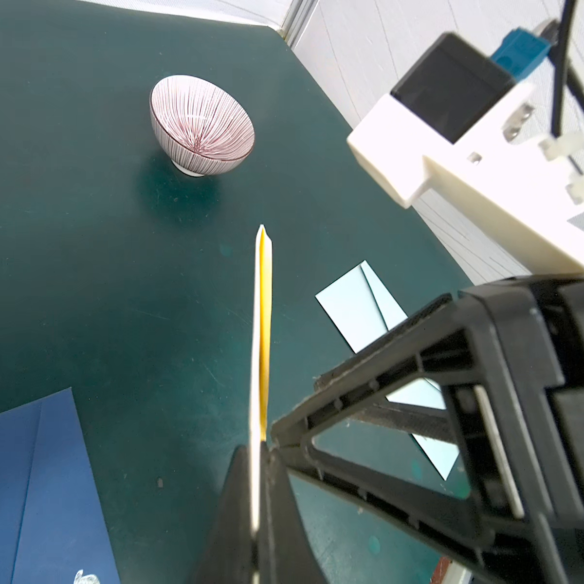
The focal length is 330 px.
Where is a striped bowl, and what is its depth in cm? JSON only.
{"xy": [204, 130], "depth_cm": 38.3}
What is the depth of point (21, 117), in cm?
31.1
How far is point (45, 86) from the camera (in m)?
0.340
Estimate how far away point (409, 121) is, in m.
0.110
